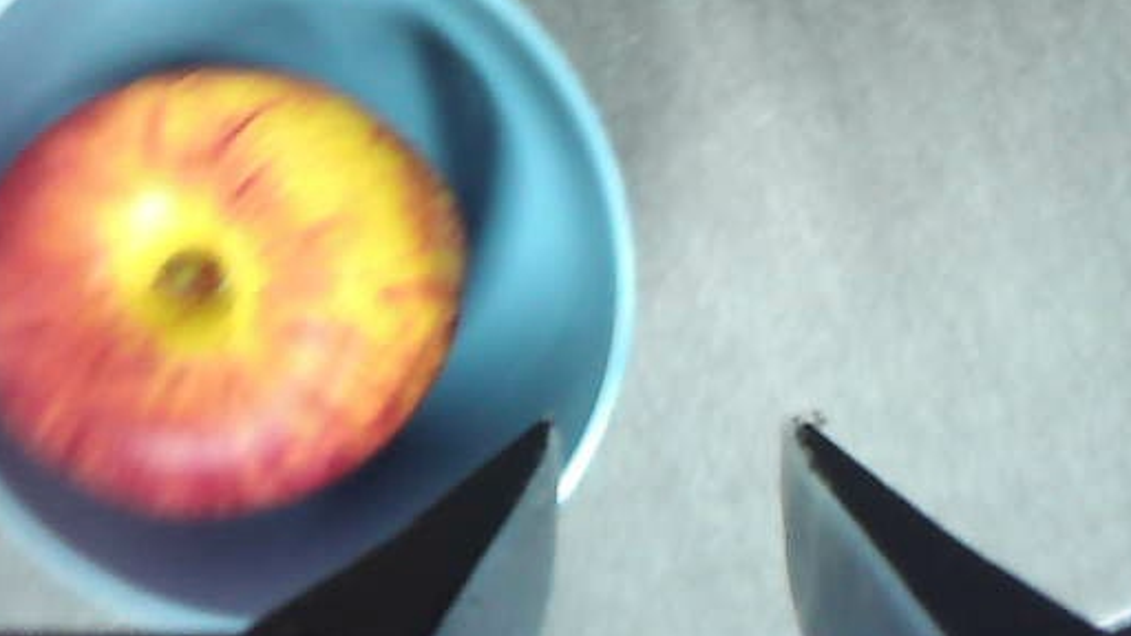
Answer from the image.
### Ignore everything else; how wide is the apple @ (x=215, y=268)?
About 7.0 cm.

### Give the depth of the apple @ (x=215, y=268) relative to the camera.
15.5 cm.

